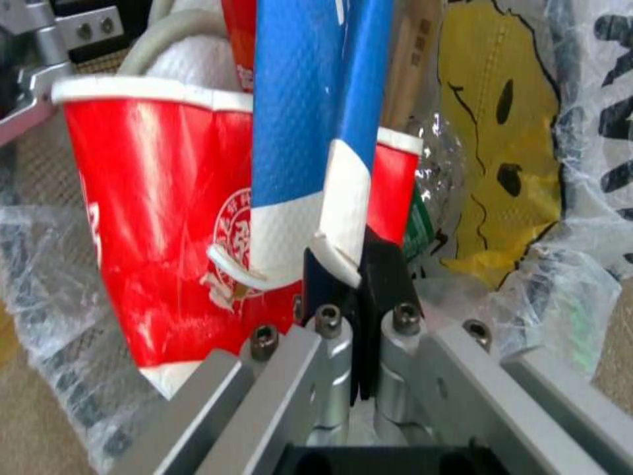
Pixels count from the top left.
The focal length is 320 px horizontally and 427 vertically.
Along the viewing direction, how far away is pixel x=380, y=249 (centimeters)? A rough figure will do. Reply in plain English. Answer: The range from the camera to pixel x=380, y=249 is 12 centimeters.
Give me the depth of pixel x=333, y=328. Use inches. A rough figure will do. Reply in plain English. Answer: The depth of pixel x=333, y=328 is 4 inches.
